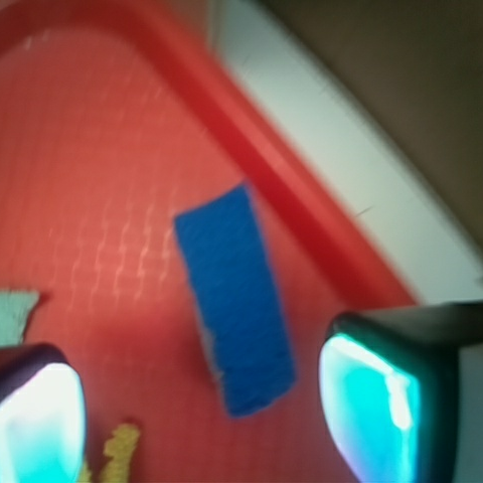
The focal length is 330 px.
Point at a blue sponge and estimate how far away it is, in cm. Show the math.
Position in the image: (218, 235)
Opposite edges: (211, 202), (263, 407)
Size in pixels = √((263 − 211)² + (407 − 202)²) = 211 px
Physical size ≈ 7.9 cm
Depth = focal length × physical size / size in pixels = 330 × 7.9 / 211 = 12.4 cm
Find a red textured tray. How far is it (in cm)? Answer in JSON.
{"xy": [64, 125], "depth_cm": 13.2}
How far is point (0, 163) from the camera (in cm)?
12.9
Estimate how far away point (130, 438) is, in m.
0.12
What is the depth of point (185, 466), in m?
0.12
